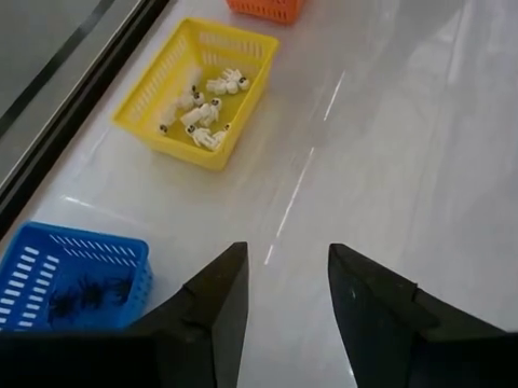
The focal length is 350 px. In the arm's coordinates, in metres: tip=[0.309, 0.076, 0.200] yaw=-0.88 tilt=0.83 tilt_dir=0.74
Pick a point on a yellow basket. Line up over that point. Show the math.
Yellow basket: at (213, 46)
Where the gripper would land: (284, 334)
Offset right in the picture ≈ -0.069 m
Offset up in the picture ≈ 0.296 m
Picture right, in the arm's axes = (cos(yaw), sin(yaw)) = (cos(-0.88), sin(-0.88)) = (0.637, -0.771)
Picture up, in the arm's axes = (-sin(yaw), cos(yaw)) = (0.771, 0.637)
Move = offset right × picture right + offset up × picture up = -0.069 × (0.637, -0.771) + 0.296 × (0.771, 0.637) = (0.184, 0.242) m
Target = tip + move = (0.309, 0.076) + (0.184, 0.242) = (0.493, 0.318) m
Length of the move = √(0.184² + 0.242²) = 0.304 m
Already lined up (within 0.02 m)? 0.304 ≥ 0.02, so no
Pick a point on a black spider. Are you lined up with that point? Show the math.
Black spider: at (93, 291)
Where the gripper would land: (284, 334)
Offset right in the picture ≈ -0.169 m
Offset up in the picture ≈ 0.036 m
Picture right, in the arm's axes = (cos(yaw), sin(yaw)) = (cos(-0.88), sin(-0.88)) = (0.637, -0.771)
Picture up, in the arm's axes = (-sin(yaw), cos(yaw)) = (0.771, 0.637)
Move = offset right × picture right + offset up × picture up = -0.169 × (0.637, -0.771) + 0.036 × (0.771, 0.637) = (-0.080, 0.153) m
Target = tip + move = (0.309, 0.076) + (-0.080, 0.153) = (0.229, 0.229) m
Length of the move = √((-0.080)² + 0.153²) = 0.173 m
Lined up (within 0.02 m)? 0.173 ≥ 0.02, so no
